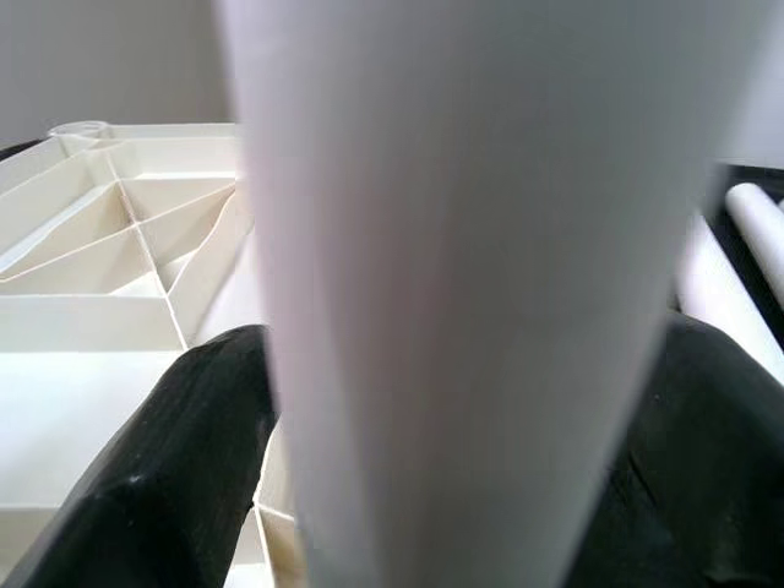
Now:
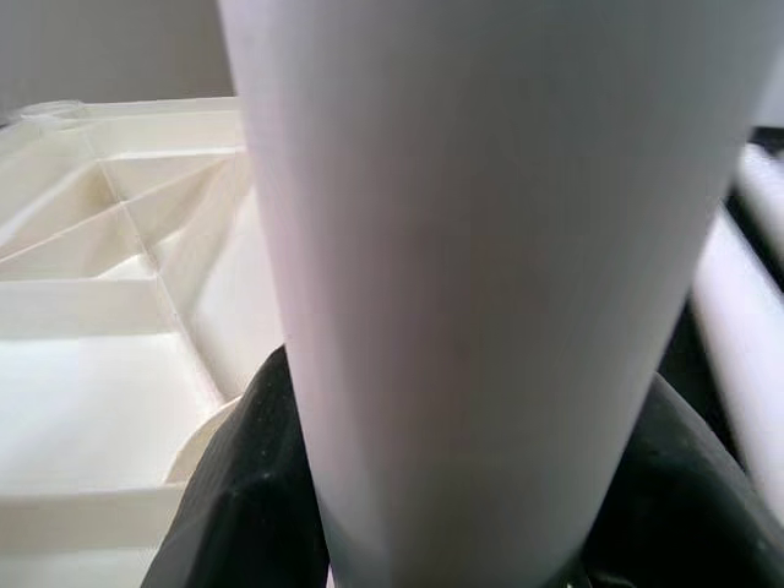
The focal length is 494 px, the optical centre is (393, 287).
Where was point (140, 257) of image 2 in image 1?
[151, 277]
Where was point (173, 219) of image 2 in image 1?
[186, 241]
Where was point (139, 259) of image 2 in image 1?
[150, 278]
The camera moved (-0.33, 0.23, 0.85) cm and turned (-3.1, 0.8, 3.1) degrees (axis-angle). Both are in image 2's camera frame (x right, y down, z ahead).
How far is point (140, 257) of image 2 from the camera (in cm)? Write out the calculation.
Match in image 1: (151, 277)
Lens distortion: small
Corrected for the turn = (151, 277) rotated by (3.1, -0.8, -3.1) degrees = (141, 263)
Parallax in y = 263 - 257 = 6 px, too small to triangulate
Depth by eye ≈ 23.6 cm
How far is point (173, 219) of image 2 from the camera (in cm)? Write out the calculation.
Match in image 1: (186, 241)
Lens distortion: small
Corrected for the turn = (186, 241) rotated by (3.1, -0.8, -3.1) degrees = (174, 225)
Parallax in y = 225 - 219 = 6 px, too small to triangulate
Depth by eye ≈ 26.6 cm
